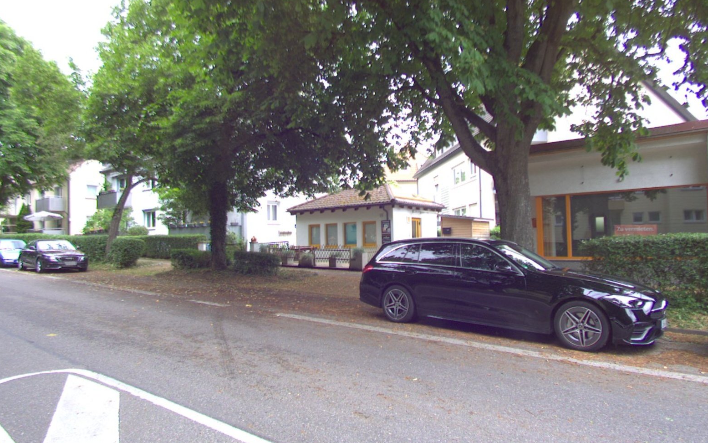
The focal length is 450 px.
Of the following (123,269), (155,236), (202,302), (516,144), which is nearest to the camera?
(516,144)

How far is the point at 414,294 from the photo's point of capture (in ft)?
24.7

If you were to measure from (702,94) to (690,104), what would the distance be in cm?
86

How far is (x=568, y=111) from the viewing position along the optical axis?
7.21m

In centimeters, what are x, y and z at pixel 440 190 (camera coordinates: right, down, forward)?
(638, -220, 3354)

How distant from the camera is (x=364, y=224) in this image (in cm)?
2138

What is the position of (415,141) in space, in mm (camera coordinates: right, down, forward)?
(2063, -2598, 15245)

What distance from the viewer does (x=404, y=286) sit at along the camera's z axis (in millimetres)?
7731

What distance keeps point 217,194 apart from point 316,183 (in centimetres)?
488

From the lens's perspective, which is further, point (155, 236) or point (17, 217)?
point (17, 217)

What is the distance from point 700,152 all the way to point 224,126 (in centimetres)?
1228

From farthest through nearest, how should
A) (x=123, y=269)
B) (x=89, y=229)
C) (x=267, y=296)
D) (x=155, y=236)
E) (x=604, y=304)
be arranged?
1. (x=89, y=229)
2. (x=155, y=236)
3. (x=123, y=269)
4. (x=267, y=296)
5. (x=604, y=304)

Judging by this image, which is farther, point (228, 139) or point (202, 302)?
point (228, 139)

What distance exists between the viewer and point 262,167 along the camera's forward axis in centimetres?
1808

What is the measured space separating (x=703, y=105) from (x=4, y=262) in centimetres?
2744

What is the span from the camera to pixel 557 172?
1388 centimetres

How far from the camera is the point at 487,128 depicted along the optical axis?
1079 cm

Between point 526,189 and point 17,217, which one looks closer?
point 526,189

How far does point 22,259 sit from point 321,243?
44.2ft

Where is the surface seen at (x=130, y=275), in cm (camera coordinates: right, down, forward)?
(-904, 214, 1832)

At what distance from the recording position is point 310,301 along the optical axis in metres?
10.6

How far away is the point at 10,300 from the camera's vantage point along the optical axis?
1092cm

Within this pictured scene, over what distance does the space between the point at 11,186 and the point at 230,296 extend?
3196 cm
